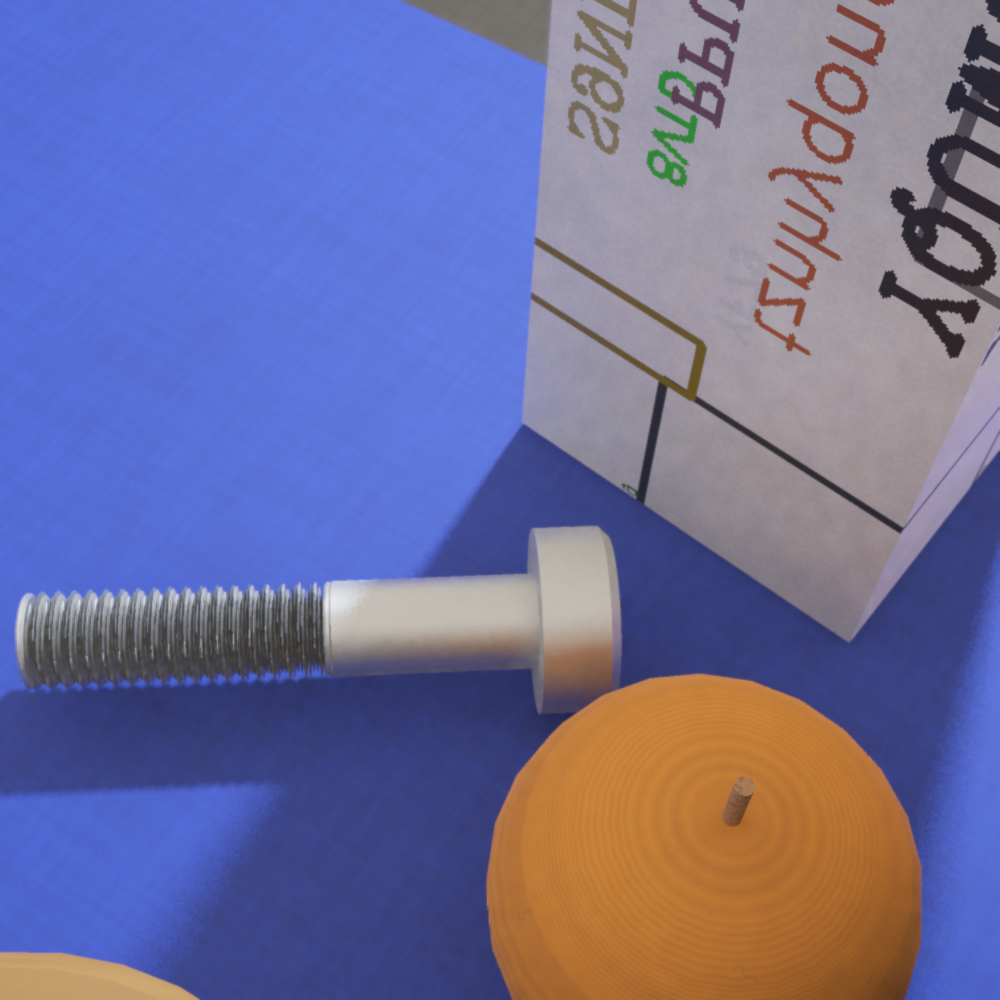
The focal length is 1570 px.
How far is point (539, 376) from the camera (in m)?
0.281
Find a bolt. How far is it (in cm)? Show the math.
Location: (350, 628)
Opposite edges: (15, 644), (620, 617)
Size in pixels = sqrt((620 - 15)**2 + (644 - 617)**2) = 606 px
Physical size ~ 9.5 cm
Distance = focal length * physical size / size in pixels = 1570 * 9.5 / 606 = 24.6 cm
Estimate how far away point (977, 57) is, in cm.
17.4
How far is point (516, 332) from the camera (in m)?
0.309
